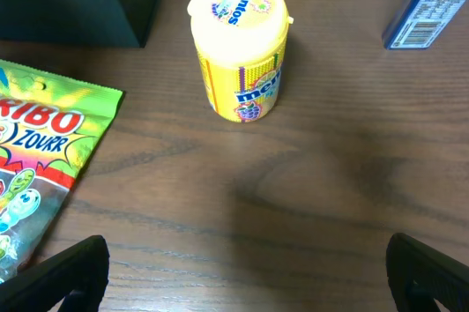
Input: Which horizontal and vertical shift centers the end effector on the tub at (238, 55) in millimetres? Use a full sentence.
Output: The end effector points straight at the tub at (238, 55) after shifting 3 millimeters left and 54 millimeters up.
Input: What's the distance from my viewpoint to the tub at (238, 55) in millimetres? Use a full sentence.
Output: The range from the camera to the tub at (238, 55) is 156 millimeters.
